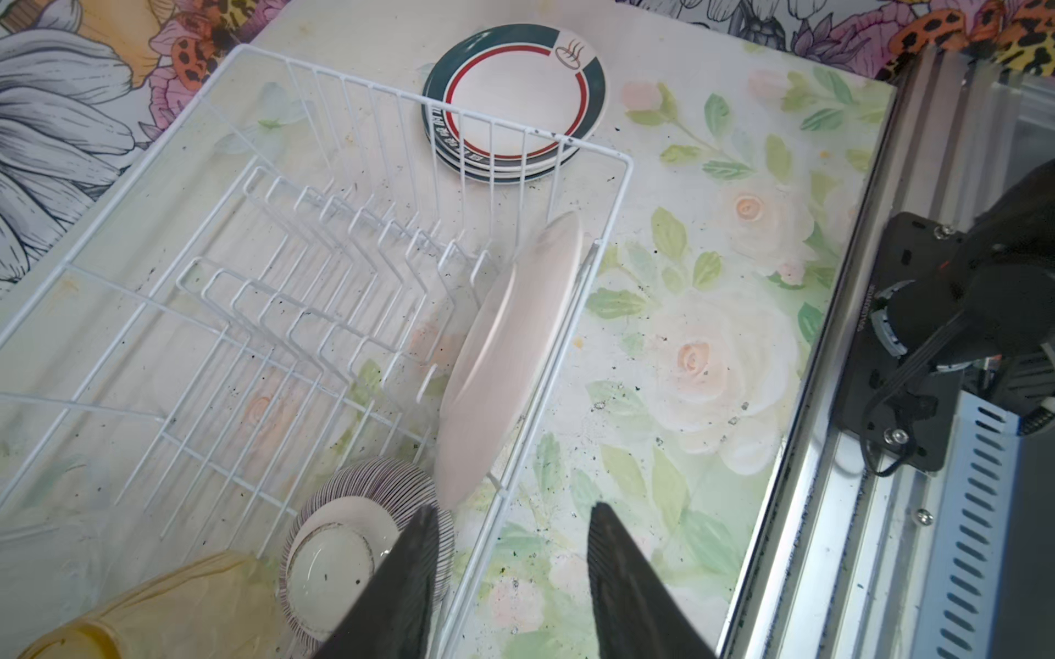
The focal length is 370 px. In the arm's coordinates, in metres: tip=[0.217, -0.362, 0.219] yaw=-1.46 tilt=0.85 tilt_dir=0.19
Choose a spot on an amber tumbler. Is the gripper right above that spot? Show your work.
Amber tumbler: at (154, 609)
Going straight down, the gripper lands at: (535, 493)
Gap right in the picture ≈ -0.196 m
Gap up in the picture ≈ -0.048 m
Picture right, in the arm's axes = (cos(yaw), sin(yaw)) = (cos(-1.46), sin(-1.46)) = (0.111, -0.994)
Picture up, in the arm's axes = (-sin(yaw), cos(yaw)) = (0.994, 0.111)
Move = gap right · picture right + gap up · picture up = -0.196 · (0.111, -0.994) + (-0.048) · (0.994, 0.111) = (-0.069, 0.189) m
New position = tip + move = (0.217, -0.362) + (-0.069, 0.189) = (0.148, -0.173) m
Length of the move = √((-0.069)² + 0.189²) = 0.201 m
Lined up (within 0.02 m)? 0.201 ≥ 0.02, so no
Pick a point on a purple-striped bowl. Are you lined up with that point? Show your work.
Purple-striped bowl: at (341, 547)
Going straight down, the gripper lands at: (535, 493)
Gap right in the picture ≈ -0.106 m
Gap up in the picture ≈ -0.022 m
Picture right, in the arm's axes = (cos(yaw), sin(yaw)) = (cos(-1.46), sin(-1.46)) = (0.111, -0.994)
Picture up, in the arm's axes = (-sin(yaw), cos(yaw)) = (0.994, 0.111)
Move = gap right · picture right + gap up · picture up = -0.106 · (0.111, -0.994) + (-0.022) · (0.994, 0.111) = (-0.034, 0.103) m
New position = tip + move = (0.217, -0.362) + (-0.034, 0.103) = (0.183, -0.259) m
Length of the move = √((-0.034)² + 0.103²) = 0.108 m
Lined up (within 0.02 m)? 0.108 ≥ 0.02, so no
